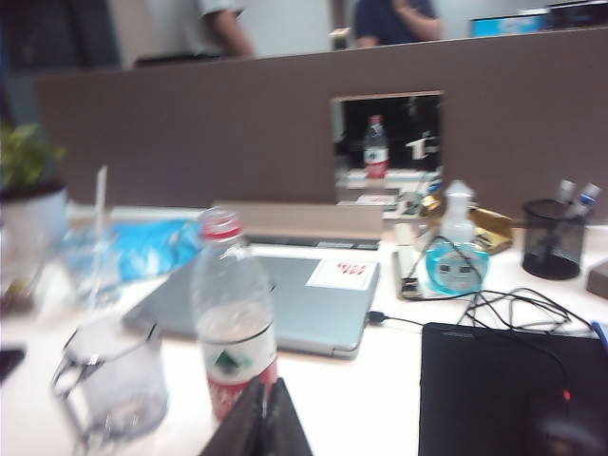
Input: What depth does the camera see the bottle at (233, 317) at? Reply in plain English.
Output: It's about 33.7 cm away.
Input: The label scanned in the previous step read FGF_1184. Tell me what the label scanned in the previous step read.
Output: FGF_1184
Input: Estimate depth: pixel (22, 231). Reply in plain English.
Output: Depth: 81.7 cm.
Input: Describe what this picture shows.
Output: A cluttered white desk in an office holds bottles, a closed laptop and other items in front of a dark divider, with people partly visible behind it and dark gripper fingers at the bottom edge.
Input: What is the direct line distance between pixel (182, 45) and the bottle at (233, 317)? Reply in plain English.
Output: approx 262.4 cm
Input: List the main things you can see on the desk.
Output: There is a plastic bottle with a red cap, a closed laptop, a clear cup, a pump bottle of blue liquid, a pen cup, a black mat, some cables and a potted plant.
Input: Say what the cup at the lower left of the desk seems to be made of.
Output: Clear glass or plastic
